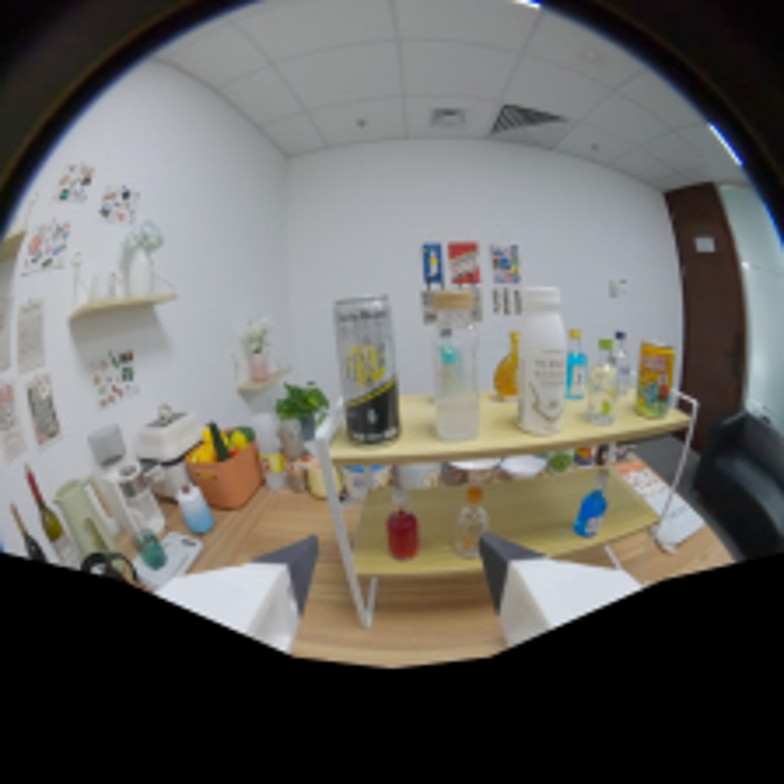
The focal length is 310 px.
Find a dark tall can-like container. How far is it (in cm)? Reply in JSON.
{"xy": [369, 369], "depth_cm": 27.6}
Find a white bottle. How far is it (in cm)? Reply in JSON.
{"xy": [544, 362], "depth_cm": 26.7}
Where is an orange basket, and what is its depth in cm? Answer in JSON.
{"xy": [229, 477], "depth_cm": 66.9}
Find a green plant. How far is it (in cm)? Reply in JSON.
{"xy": [302, 407], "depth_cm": 147.1}
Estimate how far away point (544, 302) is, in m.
0.26
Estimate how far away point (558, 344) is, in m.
0.26
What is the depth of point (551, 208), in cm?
173.5
